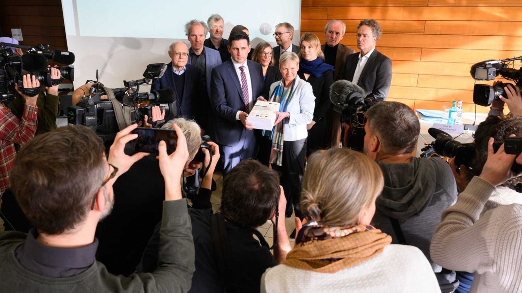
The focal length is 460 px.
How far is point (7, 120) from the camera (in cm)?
241.6
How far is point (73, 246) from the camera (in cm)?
134.4
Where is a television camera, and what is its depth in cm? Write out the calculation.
Location: (120, 103)
Endpoints: (68, 122), (169, 88)
Size in pixels = √((169 - 68)² + (122 - 88)²) = 107 px
Actual size ≈ 57.3 cm
Depth = focal length · actual size / size in pixels = 460 · 57.3 / 107 = 246.3 cm
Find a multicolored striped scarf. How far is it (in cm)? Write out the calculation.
Location: (279, 126)
Endpoints: (274, 163), (284, 80)
Size in pixels = √((284 - 274)² + (163 - 80)²) = 84 px
Actual size ≈ 58.9 cm
Depth = focal length · actual size / size in pixels = 460 · 58.9 / 84 = 322.5 cm
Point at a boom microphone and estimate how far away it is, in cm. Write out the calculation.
Location: (346, 94)
Endpoints: (330, 92), (365, 96)
Size in pixels = √((365 - 330)² + (96 - 92)²) = 35 px
Actual size ≈ 20.1 cm
Depth = focal length · actual size / size in pixels = 460 · 20.1 / 35 = 264.2 cm
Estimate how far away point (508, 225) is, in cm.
142.2
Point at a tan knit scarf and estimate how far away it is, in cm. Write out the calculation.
Location: (338, 250)
Endpoints: (284, 264), (390, 237)
Size in pixels = √((390 - 284)² + (264 - 237)²) = 109 px
Actual size ≈ 32.4 cm
Depth = focal length · actual size / size in pixels = 460 · 32.4 / 109 = 136.7 cm
